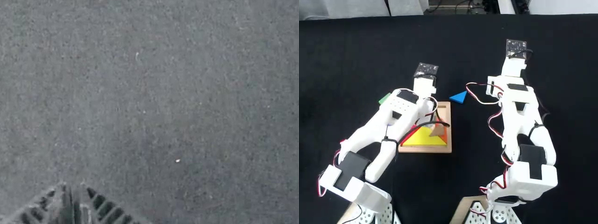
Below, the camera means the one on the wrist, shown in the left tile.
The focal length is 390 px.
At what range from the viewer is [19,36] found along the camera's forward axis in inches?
6.30

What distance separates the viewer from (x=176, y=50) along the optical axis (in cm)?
16.4

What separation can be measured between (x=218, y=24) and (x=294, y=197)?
0.08 meters

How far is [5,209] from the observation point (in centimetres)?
14.7

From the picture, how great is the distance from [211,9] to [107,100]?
5.7cm

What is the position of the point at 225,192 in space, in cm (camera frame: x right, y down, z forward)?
(3.0, 3.2, 15.6)

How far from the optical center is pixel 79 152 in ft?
0.50

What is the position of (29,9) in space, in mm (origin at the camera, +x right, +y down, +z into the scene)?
(-51, -43, 162)

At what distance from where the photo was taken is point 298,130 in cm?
16.2

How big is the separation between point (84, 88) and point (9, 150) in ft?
0.13

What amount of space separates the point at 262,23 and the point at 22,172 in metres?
0.12

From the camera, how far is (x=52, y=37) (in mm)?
161

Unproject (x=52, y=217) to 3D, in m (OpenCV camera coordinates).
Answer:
(-0.028, 0.031, 0.108)

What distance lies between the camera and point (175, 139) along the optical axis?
15.8cm

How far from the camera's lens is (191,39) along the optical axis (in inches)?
6.50

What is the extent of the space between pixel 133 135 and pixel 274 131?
5.6 centimetres

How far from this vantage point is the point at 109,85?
15.9cm

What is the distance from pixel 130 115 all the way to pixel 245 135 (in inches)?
1.83
